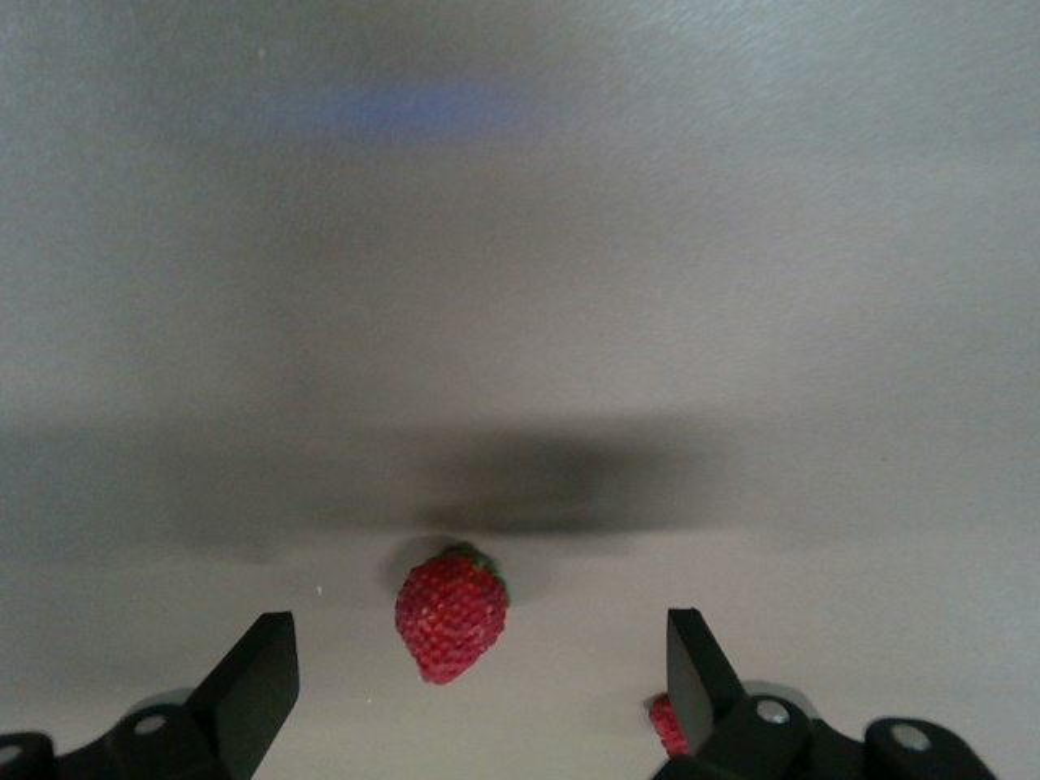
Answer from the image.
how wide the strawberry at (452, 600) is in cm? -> about 3.2 centimetres
